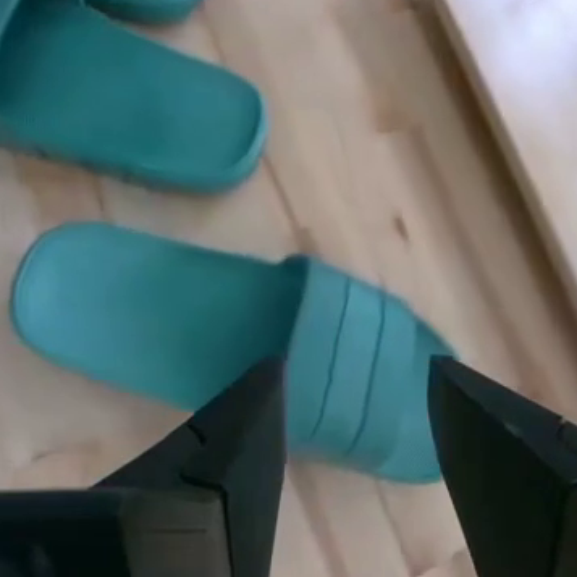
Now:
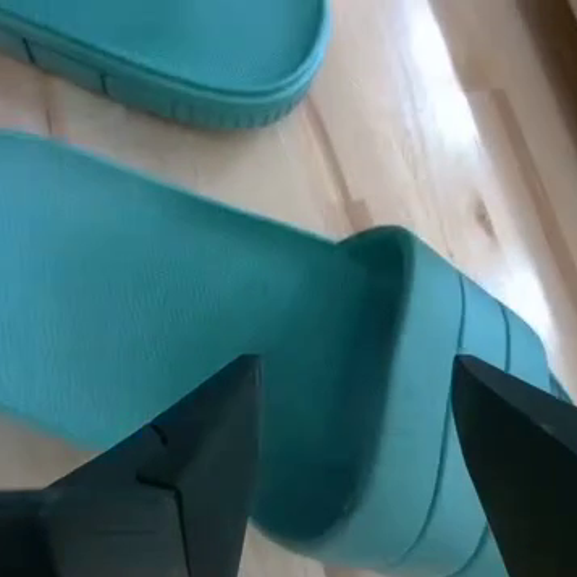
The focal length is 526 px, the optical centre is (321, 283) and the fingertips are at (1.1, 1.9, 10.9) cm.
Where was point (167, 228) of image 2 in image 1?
[174, 269]
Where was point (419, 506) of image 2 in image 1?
[315, 406]
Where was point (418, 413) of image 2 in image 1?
[310, 361]
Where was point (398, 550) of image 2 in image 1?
[307, 428]
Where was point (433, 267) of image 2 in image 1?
[325, 277]
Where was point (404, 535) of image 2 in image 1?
[309, 420]
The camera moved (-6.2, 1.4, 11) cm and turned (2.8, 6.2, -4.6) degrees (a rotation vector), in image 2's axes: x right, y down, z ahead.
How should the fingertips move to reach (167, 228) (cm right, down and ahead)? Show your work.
In image 1: (174, 269)
Lens distortion: small
Corrected for the turn = (174, 269) rotated by (-2.8, -6.2, 4.6) degrees = (111, 280)
Parallax in x = 111 − 167 = -56 px
Pixels from centre = 111 − 321 = -210 px
Depth = (focal length × move right − pixels from centre × move ahead) ÷ parallax = (526 × (-6.2) − (-210) × 11) ÷ (-56) = (-3261.2 − (-2310)) ÷ (-56) = -951.2 ÷ (-56) = 17.0 cm
Right of the camera = (x − centre x) × depth ÷ focal length = (167 − 321) × 17.0 ÷ 526 = -5.0 cm
Down from the camera = (y − centre y) × depth ÷ focal length = (228 − 283) × 17.0 ÷ 526 = -1.8 cm
Offset = (right, down, depth) − fingertips = (-5.0, -1.8, 17.0) − (1.1, 1.9, 10.9) = (-6.1, -3.7, 6.1) cm
If I closed now, would that point be between the fingertips? no
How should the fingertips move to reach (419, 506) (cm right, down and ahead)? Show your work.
In image 1: (315, 406)
Lens distortion: small
Corrected for the turn = (315, 406) rotated by (-2.8, -6.2, 4.6) degrees = (246, 431)
Parallax in x = 246 − 419 = -173 px
Pixels from centre = 246 − 321 = -75 px
Depth = (focal length × move right − pixels from centre × move ahead) ÷ parallax = (526 × (-6.2) − (-75) × 11) ÷ (-173) = (-3261.2 − (-825)) ÷ (-173) = -2436.2 ÷ (-173) = 14.1 cm
Right of the camera = (x − centre x) × depth ÷ focal length = (419 − 321) × 14.1 ÷ 526 = 2.6 cm
Down from the camera = (y − centre y) × depth ÷ focal length = (506 − 283) × 14.1 ÷ 526 = 6.0 cm
Offset = (right, down, depth) − fingertips = (2.6, 6.0, 14.1) − (1.1, 1.9, 10.9) = (1.5, 4.1, 3.2) cm
If I closed now, would that point be between the fingertips? no
